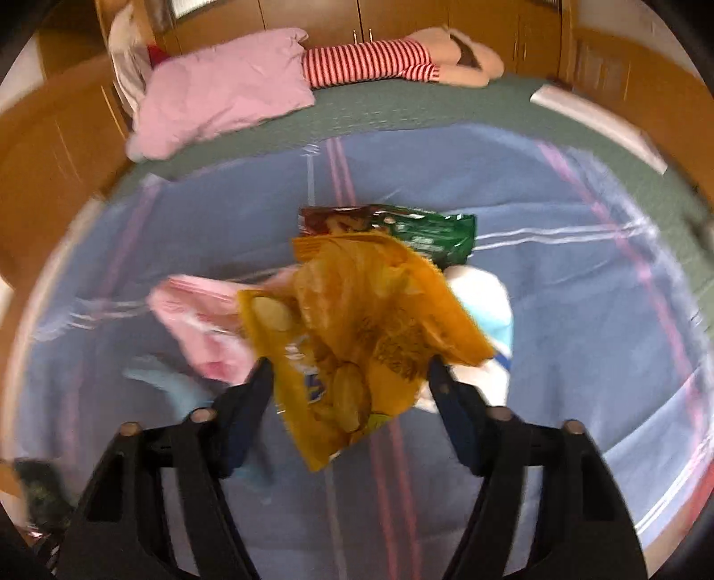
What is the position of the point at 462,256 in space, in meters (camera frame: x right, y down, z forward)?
(0.087, -0.027, 0.205)

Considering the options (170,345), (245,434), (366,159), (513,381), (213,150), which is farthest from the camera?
(213,150)

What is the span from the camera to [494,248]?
0.739 ft

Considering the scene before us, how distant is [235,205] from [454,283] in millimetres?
285

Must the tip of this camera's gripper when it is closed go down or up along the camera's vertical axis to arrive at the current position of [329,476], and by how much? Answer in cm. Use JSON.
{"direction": "down", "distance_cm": 7.7}

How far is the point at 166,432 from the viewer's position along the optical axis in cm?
6.4

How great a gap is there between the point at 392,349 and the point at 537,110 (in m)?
0.765

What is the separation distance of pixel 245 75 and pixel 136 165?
1.442 ft

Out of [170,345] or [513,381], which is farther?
[170,345]

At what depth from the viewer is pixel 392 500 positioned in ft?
0.417

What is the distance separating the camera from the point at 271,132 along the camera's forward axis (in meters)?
0.469

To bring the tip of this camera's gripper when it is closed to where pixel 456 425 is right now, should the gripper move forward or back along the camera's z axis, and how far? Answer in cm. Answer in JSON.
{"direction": "back", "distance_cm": 4.9}

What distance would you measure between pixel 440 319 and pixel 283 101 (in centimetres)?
63.6

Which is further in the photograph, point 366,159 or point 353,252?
point 366,159

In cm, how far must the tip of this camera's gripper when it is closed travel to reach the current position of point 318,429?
4.4

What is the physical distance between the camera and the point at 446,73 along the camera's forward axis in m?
0.582

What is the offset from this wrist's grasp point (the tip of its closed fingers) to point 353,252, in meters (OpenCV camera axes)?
(-0.001, -0.056, 0.007)

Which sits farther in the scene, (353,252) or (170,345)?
(170,345)

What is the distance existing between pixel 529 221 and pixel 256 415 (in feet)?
0.960

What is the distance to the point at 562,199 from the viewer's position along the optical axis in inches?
10.15

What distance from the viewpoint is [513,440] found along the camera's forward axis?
0.197 ft

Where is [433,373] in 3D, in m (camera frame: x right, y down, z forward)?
(0.032, 0.033, 0.104)

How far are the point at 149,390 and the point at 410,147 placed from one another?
428mm

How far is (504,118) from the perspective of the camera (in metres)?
0.433

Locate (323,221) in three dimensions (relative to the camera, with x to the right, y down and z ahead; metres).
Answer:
(-0.024, -0.056, 0.218)

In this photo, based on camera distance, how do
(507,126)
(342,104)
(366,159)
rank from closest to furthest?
1. (366,159)
2. (507,126)
3. (342,104)

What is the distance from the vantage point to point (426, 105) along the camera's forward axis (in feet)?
1.578
